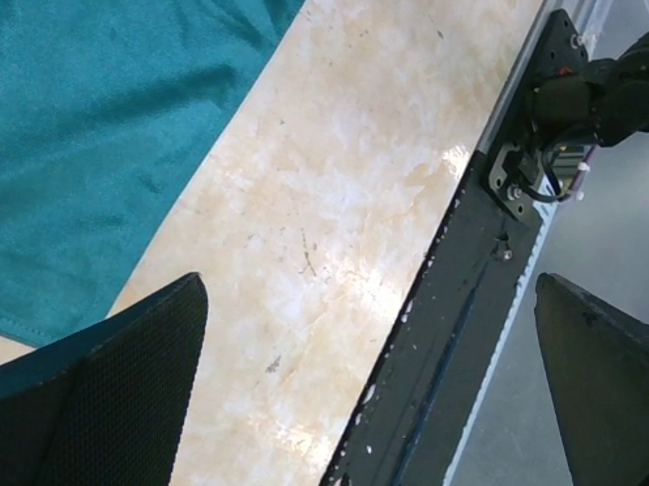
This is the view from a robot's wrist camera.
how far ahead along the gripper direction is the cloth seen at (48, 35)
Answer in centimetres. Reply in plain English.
The cloth seen at (48, 35) is 13.4cm ahead.
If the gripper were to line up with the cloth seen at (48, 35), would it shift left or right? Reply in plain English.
I'd say left.
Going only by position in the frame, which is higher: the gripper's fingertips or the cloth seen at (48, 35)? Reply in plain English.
The cloth seen at (48, 35) is higher in the frame.
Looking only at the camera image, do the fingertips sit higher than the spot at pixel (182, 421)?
Yes.
